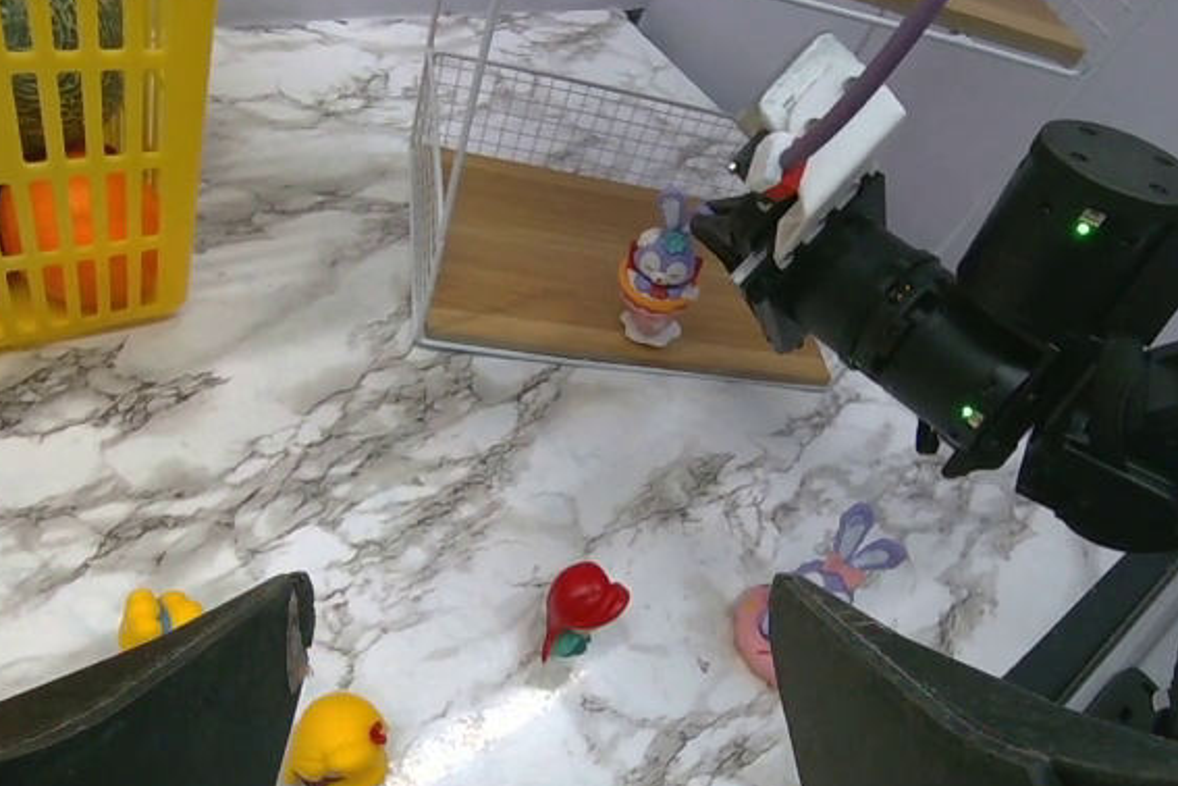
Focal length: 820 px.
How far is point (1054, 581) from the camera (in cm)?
55.9
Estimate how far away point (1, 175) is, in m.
0.325
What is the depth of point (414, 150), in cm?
57.5
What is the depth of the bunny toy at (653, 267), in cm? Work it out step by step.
True size ≈ 5.0 cm
Edges: (620, 267), (701, 267)
Size in pixels = 701 - 620 = 81 px
Depth = focal length * true size / size in pixels = 820 * 5.0 / 81 = 50.6 cm
